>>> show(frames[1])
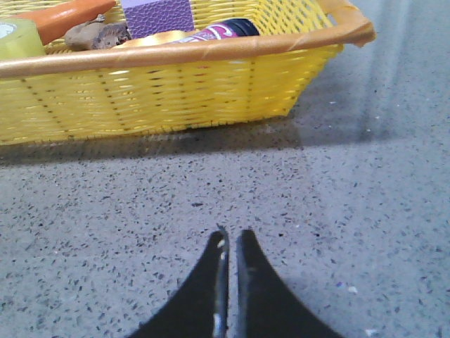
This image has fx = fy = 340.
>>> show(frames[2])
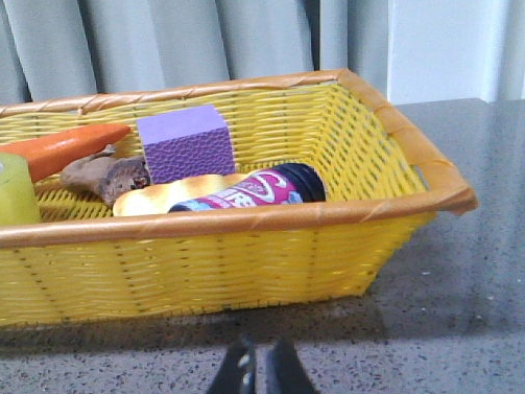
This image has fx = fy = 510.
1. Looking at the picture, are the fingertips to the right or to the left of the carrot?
right
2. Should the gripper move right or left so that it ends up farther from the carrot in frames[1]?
right
